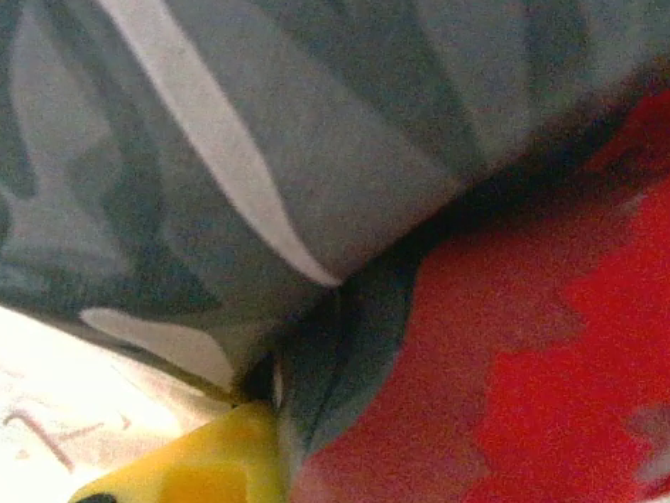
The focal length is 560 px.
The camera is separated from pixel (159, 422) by 10.2cm.
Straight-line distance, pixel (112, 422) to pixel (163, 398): 1.1cm.
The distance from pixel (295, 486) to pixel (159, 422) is 4.7cm.
